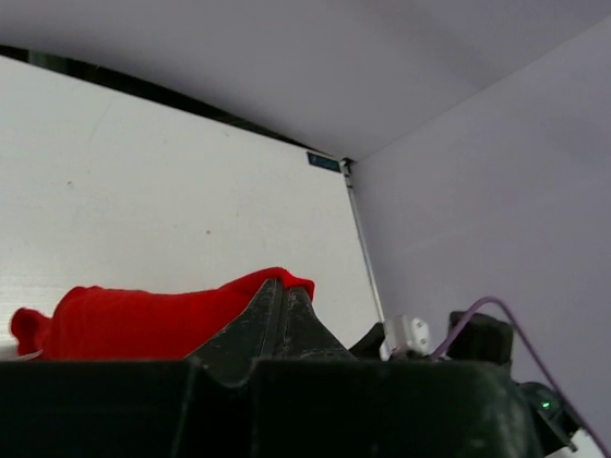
**Question:** From the camera, how far is the surface at (x=571, y=12)?
**Answer:** Around 69.0 centimetres

**Question:** Guess how far the surface at (x=163, y=75) is from the lens.
**Answer:** Around 70.5 centimetres

**Question:** Give me the depth of the surface at (x=147, y=363).
**Answer:** Around 3.4 centimetres

**Question:** Is the separation between the surface at (x=514, y=187) and the camera under 170 centimetres? Reply YES or NO.
**Answer:** YES

**Question:** What's the depth to the surface at (x=424, y=341)?
**Answer:** Around 44.0 centimetres

**Question:** Estimate how far from the lens the surface at (x=318, y=200) is.
**Answer:** Around 90.5 centimetres

